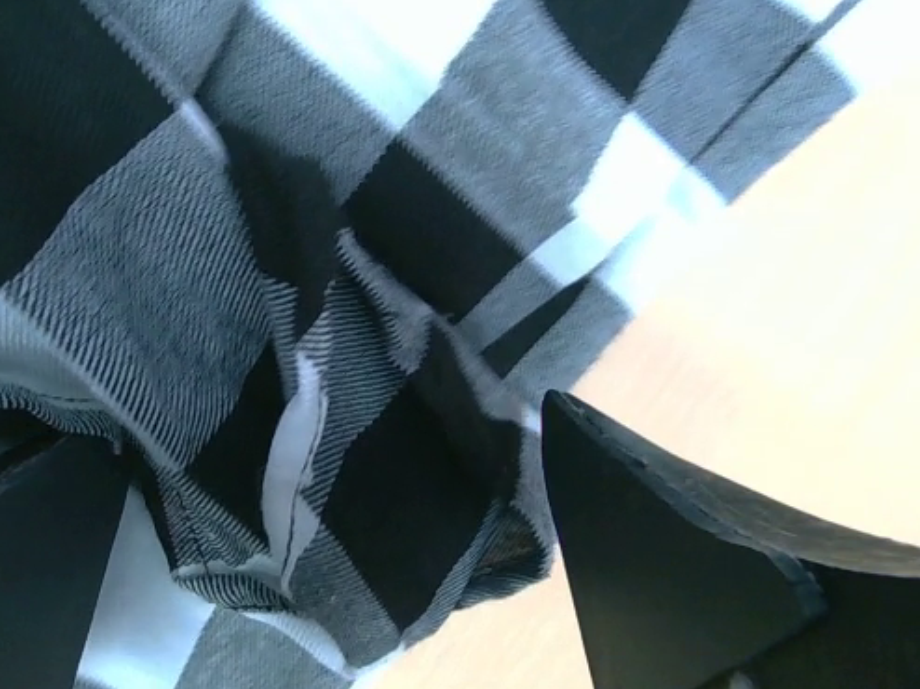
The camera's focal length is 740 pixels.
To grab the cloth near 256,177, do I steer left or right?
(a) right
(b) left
(b) left
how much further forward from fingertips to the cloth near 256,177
17 millimetres
